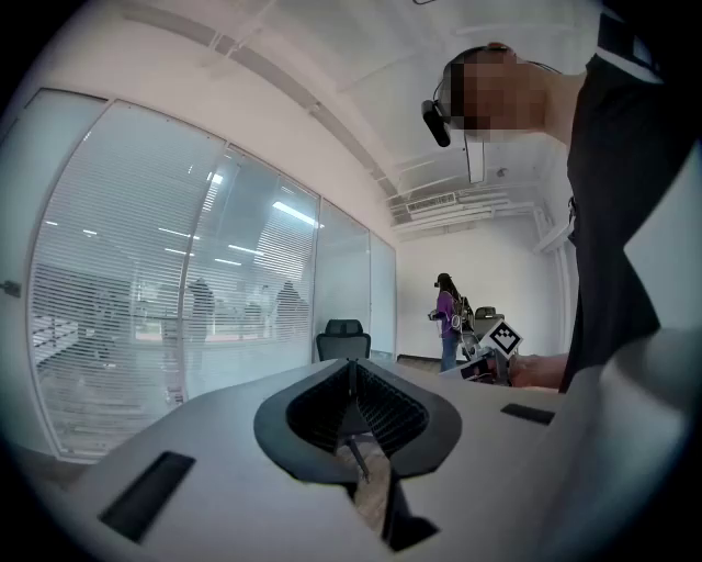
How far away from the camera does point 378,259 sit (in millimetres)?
2593

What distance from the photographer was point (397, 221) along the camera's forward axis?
3.351 m

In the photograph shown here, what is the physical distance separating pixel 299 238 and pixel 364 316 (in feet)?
4.247

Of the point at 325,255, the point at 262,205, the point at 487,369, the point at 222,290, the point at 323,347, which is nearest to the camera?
the point at 487,369

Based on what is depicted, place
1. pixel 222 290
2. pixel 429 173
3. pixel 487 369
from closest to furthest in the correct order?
pixel 487 369 → pixel 222 290 → pixel 429 173

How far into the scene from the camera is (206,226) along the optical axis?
0.818 meters

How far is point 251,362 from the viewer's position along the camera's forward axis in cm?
99.0

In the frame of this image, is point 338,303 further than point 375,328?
No

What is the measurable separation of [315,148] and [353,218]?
0.981 meters

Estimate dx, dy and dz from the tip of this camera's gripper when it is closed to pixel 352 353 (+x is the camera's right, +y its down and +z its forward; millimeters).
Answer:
(20, 604, 1286)

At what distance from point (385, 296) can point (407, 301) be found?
75.6 centimetres

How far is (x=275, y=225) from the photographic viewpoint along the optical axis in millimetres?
1227

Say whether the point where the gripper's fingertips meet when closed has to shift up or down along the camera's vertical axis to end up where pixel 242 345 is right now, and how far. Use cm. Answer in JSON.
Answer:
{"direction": "down", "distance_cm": 38.4}

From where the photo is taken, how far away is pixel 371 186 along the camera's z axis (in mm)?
2596

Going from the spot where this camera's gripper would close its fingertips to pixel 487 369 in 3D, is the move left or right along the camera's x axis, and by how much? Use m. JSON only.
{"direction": "right", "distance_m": 0.250}

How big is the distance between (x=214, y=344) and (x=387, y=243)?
2800mm

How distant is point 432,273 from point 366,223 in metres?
1.697

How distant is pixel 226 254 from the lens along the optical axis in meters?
0.922

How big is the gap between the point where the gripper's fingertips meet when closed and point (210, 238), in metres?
1.180

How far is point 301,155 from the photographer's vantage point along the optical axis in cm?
142.8

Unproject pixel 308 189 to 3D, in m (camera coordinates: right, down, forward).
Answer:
(-0.407, -0.909, 1.514)

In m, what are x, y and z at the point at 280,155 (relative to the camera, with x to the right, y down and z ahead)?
(-0.632, -1.140, 1.238)

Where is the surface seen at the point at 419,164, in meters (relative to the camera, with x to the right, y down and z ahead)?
(1.103, -1.830, 2.186)

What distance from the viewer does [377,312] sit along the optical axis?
2.443 meters

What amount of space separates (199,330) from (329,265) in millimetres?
1246

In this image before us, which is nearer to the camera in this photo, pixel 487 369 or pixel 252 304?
pixel 487 369

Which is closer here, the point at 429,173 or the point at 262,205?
the point at 262,205
